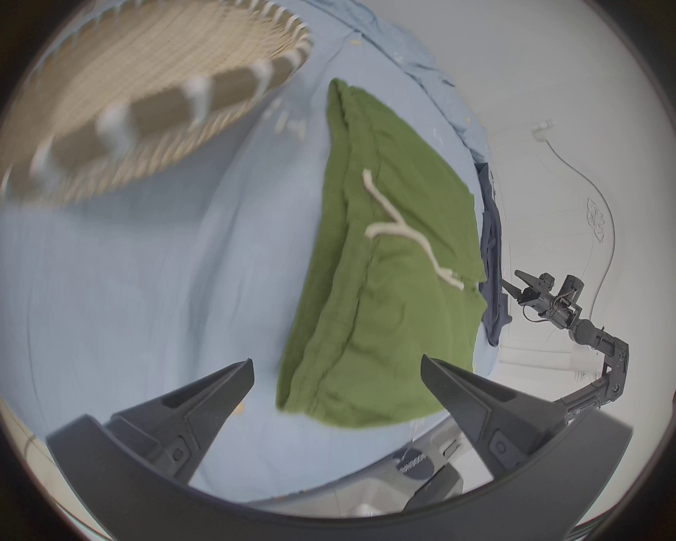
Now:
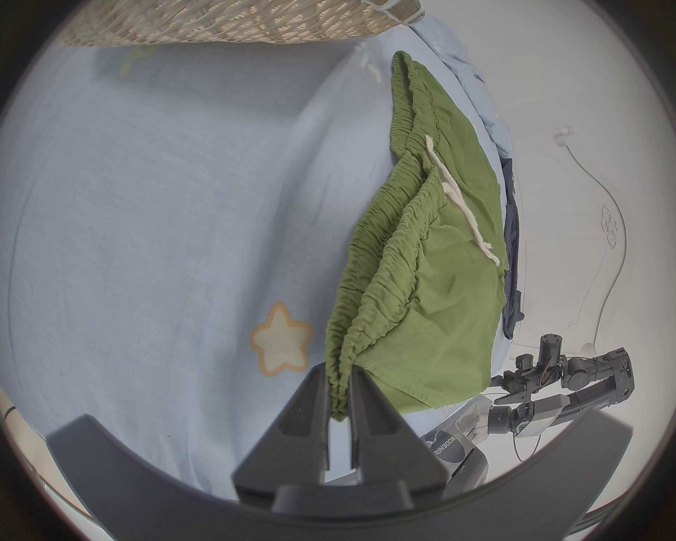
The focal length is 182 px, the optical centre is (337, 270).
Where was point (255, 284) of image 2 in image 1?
[187, 363]
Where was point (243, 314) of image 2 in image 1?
[183, 381]
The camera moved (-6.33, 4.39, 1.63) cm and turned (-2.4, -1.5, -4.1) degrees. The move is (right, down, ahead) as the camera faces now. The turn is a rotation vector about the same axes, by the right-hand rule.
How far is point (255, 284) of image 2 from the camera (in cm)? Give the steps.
Match in image 1: (187, 363)
Lens distortion: too large to triangulate
Depth ≈ 8.0 cm
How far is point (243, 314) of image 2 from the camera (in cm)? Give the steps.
Match in image 1: (183, 381)
Lens distortion: too large to triangulate
Depth ≈ 7.7 cm
